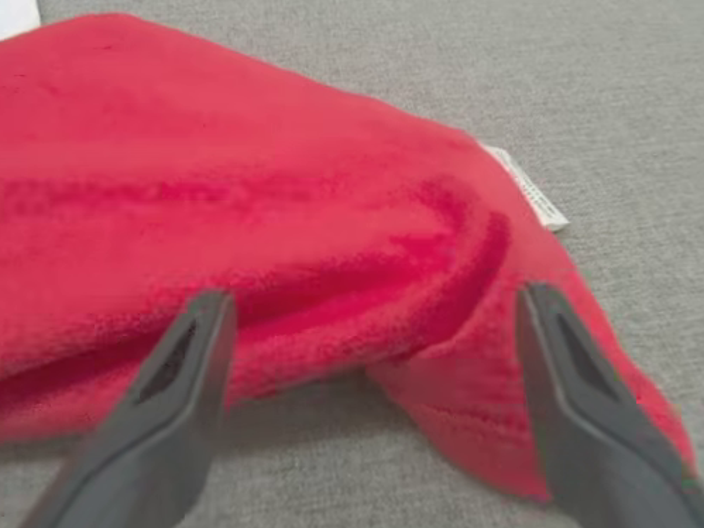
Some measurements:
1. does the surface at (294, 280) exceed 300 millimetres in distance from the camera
nope
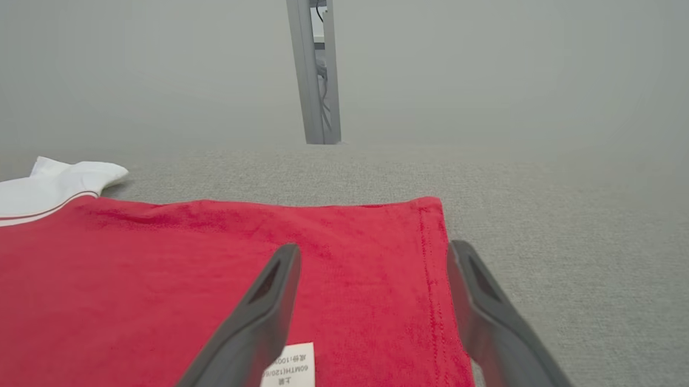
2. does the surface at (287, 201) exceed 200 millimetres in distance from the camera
yep
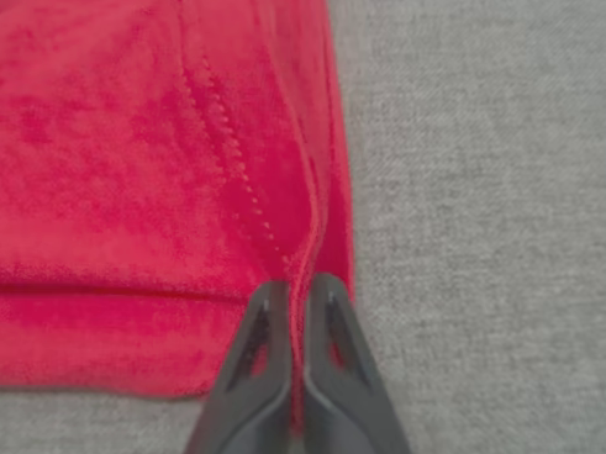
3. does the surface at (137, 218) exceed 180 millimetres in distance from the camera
nope
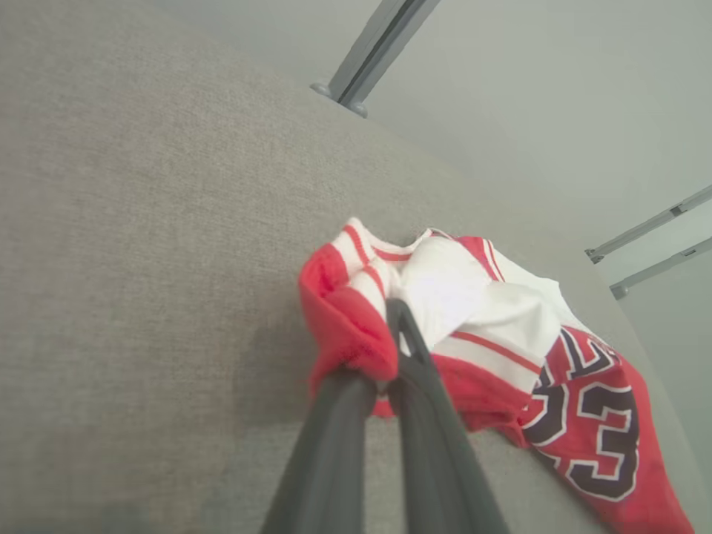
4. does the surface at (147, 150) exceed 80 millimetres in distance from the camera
yep
